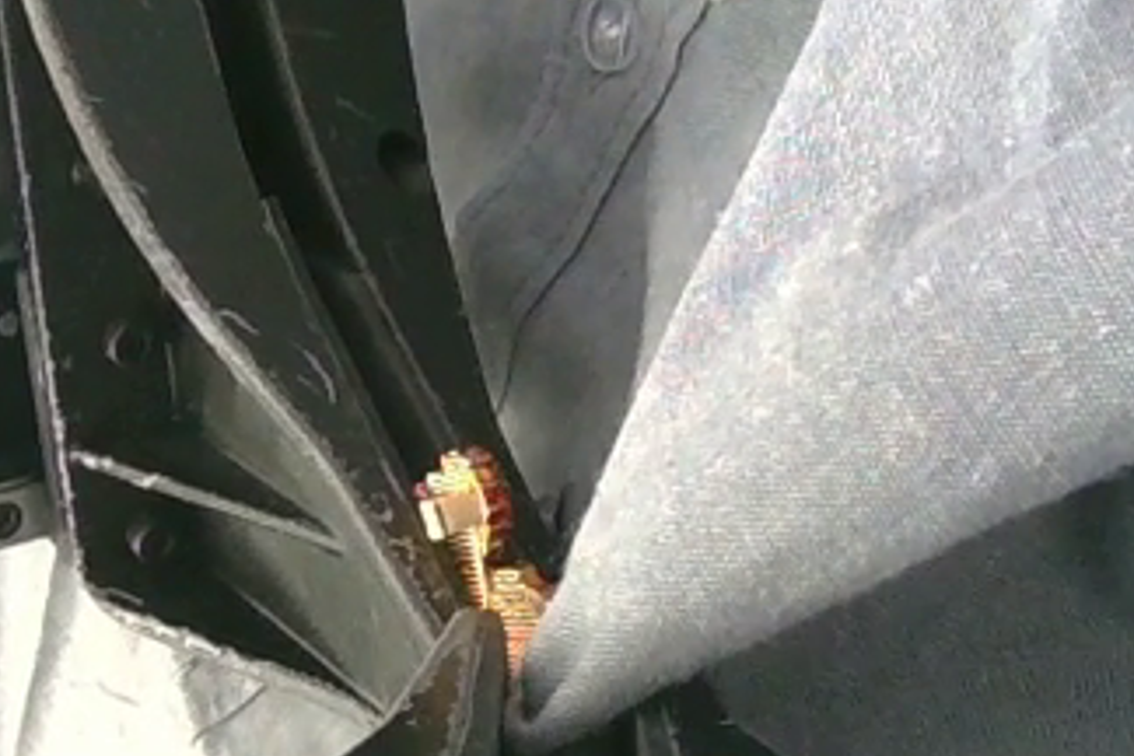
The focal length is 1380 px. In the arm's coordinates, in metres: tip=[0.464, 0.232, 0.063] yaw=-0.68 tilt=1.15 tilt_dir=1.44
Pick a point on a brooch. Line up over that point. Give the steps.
Brooch: at (481, 551)
Spot straight below the gripper: (791, 615)
Error right in the picture: about -0.010 m
Error up in the picture: about 0.010 m
Picture right, in the arm's axes = (cos(yaw), sin(yaw)) = (cos(-0.68), sin(-0.68)) = (0.778, -0.629)
Picture up, in the arm's axes = (-sin(yaw), cos(yaw)) = (0.629, 0.778)
Move = error right * picture right + error up * picture up = -0.010 * (0.778, -0.629) + 0.010 * (0.629, 0.778) = (-0.001, 0.014) m
Target = tip + move = (0.464, 0.232) + (-0.001, 0.014) = (0.463, 0.246) m
Length of the move = sqrt((-0.001)^2 + 0.014^2) = 0.014 m
Lined up to begin with (within 0.02 m)? 0.014 < 0.02, so yes
